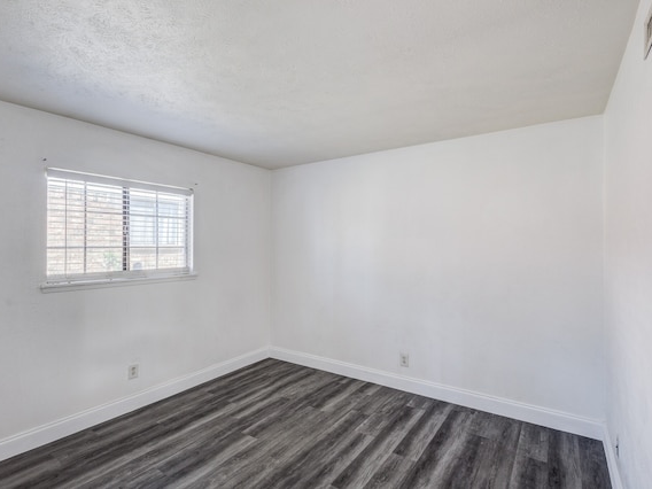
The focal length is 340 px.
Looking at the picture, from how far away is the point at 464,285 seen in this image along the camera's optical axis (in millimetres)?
3004

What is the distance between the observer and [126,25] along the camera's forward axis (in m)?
1.50

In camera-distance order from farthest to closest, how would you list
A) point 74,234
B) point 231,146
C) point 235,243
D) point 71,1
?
point 235,243, point 231,146, point 74,234, point 71,1

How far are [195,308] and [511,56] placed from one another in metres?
3.33

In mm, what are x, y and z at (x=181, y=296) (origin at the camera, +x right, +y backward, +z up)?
(-1425, -3378, -519)

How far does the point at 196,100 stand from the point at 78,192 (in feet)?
4.15

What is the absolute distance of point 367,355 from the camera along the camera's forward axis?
3602 mm

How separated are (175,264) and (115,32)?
2.21m

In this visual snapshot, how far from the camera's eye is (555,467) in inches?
84.9

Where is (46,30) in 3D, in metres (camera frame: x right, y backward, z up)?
(-1.25, -1.54, 0.96)

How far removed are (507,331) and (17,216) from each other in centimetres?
379

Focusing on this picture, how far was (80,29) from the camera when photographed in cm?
153

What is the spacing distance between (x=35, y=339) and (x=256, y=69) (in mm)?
2419

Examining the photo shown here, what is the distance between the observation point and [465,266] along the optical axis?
9.83 ft

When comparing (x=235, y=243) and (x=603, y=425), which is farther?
(x=235, y=243)

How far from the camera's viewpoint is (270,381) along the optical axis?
11.7 ft

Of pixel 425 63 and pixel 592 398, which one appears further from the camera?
pixel 592 398

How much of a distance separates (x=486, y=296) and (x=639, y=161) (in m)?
1.69

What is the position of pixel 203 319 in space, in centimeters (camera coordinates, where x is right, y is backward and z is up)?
(-128, -358, -79)

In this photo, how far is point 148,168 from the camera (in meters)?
3.11

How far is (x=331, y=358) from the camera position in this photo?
387 centimetres

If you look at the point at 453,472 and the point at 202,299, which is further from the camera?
the point at 202,299

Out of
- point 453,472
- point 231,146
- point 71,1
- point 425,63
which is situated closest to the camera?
point 71,1
